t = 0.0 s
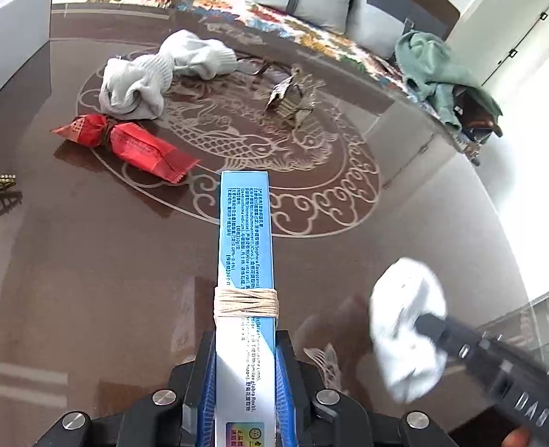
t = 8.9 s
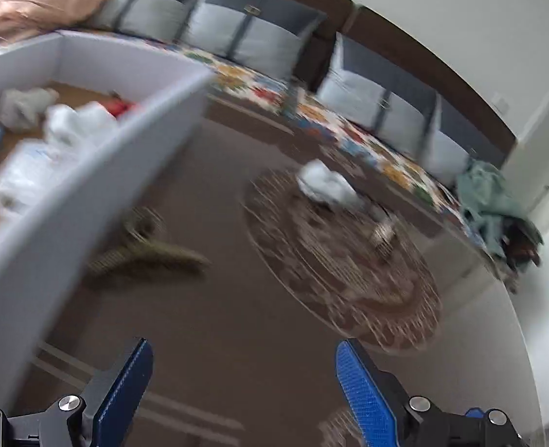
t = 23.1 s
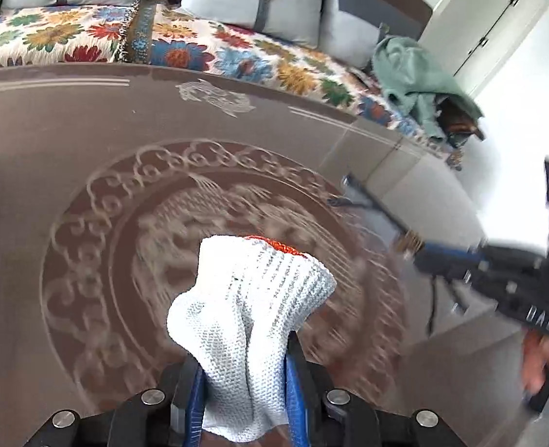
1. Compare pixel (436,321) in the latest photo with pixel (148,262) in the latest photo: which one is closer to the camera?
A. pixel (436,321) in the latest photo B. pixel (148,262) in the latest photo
B.
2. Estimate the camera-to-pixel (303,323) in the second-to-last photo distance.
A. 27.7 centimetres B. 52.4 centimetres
A.
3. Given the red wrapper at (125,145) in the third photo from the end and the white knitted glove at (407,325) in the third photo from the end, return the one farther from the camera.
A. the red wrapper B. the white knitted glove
A.
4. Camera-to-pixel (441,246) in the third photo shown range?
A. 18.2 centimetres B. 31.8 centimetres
A.
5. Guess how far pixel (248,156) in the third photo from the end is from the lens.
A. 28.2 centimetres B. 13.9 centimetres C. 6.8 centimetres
A.
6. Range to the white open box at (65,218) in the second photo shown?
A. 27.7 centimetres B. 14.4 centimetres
B.
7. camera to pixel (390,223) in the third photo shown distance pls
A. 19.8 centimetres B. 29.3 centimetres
A.
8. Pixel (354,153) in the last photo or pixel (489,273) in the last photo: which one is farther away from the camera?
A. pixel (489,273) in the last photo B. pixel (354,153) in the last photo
B.
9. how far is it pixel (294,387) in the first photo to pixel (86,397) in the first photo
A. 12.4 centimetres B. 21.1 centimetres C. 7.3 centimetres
A.
